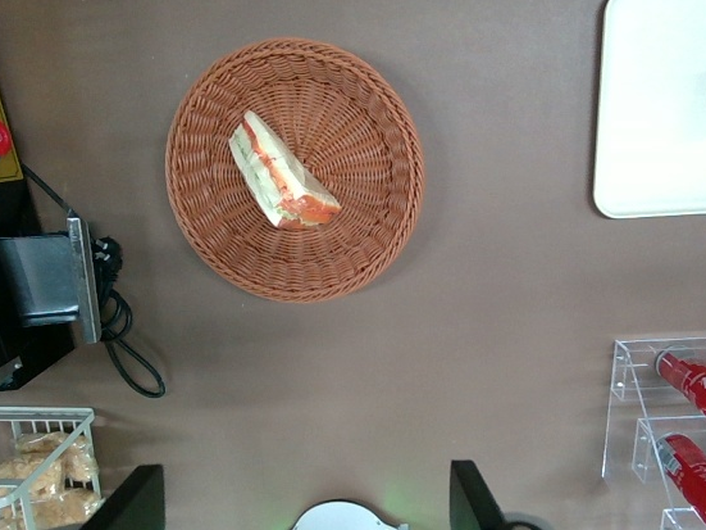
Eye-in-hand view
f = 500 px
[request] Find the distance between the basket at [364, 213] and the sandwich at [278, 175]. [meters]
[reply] 0.137 m
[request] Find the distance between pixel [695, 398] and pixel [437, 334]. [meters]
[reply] 0.321 m
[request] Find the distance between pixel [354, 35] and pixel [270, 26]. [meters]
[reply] 0.096 m
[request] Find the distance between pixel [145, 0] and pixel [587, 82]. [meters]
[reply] 0.517 m
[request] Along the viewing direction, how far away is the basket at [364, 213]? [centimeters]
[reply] 61.3 cm
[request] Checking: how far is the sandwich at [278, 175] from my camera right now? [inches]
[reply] 20.2 in
